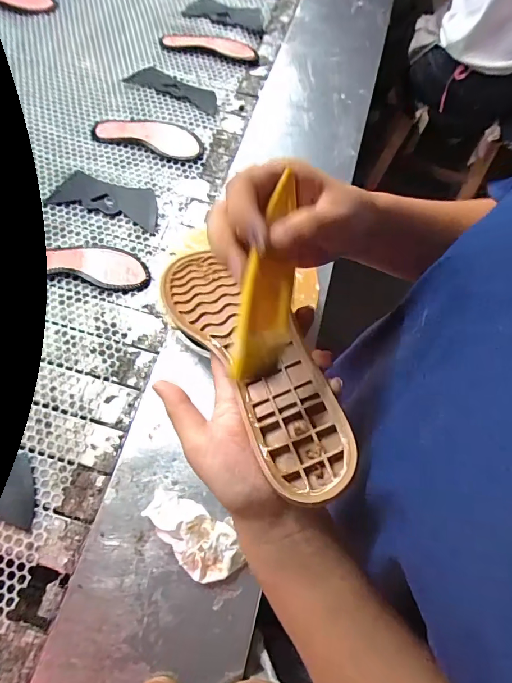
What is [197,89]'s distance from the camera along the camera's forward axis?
0.887m

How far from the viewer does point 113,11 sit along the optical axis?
973mm

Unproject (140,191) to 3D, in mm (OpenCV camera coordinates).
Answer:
(-227, -295, 782)

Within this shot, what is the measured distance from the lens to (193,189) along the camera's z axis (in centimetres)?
78.7

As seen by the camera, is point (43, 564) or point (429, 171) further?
point (429, 171)

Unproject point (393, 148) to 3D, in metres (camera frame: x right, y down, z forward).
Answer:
(0.487, -0.683, 1.403)

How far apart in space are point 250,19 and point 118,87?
0.409 meters

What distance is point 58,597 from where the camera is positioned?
20.16 inches

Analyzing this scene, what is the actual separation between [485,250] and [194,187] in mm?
668

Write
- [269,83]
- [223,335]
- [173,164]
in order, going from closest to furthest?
[223,335] → [173,164] → [269,83]

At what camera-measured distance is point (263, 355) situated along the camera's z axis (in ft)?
0.716

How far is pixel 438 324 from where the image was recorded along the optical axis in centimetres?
22.9

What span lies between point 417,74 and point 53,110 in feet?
3.506

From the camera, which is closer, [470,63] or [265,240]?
[265,240]

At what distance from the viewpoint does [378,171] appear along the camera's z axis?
4.926ft

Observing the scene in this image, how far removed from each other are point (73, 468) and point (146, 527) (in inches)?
5.57

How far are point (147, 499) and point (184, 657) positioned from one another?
0.611 feet

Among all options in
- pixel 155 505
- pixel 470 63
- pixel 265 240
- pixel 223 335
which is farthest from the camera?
pixel 470 63

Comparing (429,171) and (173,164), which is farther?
(429,171)

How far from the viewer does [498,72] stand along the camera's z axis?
1064mm

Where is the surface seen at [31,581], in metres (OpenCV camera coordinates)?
(-0.292, 0.312, 0.517)

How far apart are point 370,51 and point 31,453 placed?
1109 mm

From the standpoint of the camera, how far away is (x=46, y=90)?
848mm
